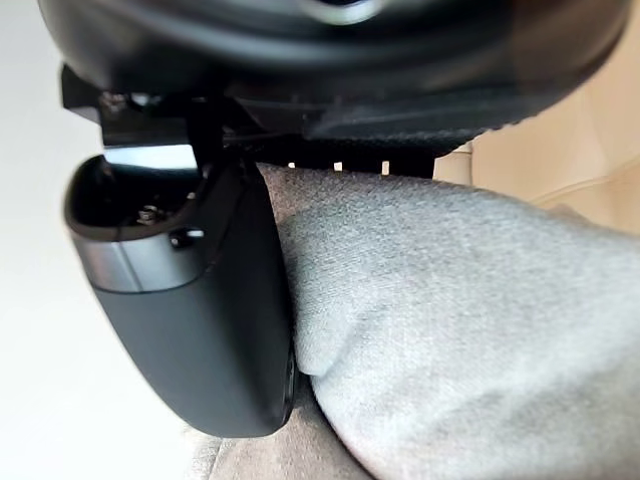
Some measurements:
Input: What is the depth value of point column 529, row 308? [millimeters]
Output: 78 mm
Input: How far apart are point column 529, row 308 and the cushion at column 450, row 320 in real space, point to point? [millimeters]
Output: 21 mm
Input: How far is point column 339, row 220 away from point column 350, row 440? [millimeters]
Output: 65 mm
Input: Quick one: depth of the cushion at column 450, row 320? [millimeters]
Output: 78 mm
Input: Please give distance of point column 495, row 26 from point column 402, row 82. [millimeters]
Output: 13 mm
